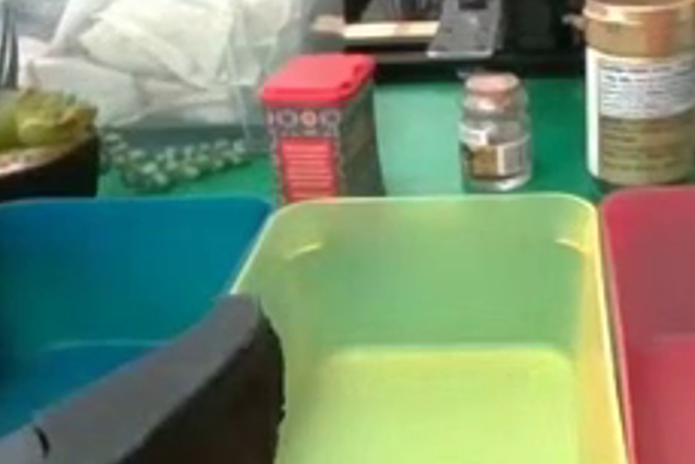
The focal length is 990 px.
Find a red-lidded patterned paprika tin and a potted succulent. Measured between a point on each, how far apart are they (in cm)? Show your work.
Red-lidded patterned paprika tin: pixel (317, 95), depth ≈ 49.8 cm
Potted succulent: pixel (40, 131), depth ≈ 51.4 cm
Offset in the image plane ≈ 14.9 cm
Depth offset = 51.4 − 49.8 = 1.6 cm
Distance = √(offset in the image plane² + depth offset²) = √(14.9² + 1.6²) = 15.0 cm
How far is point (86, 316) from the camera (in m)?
0.450
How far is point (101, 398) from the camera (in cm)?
7.8
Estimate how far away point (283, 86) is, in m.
0.503
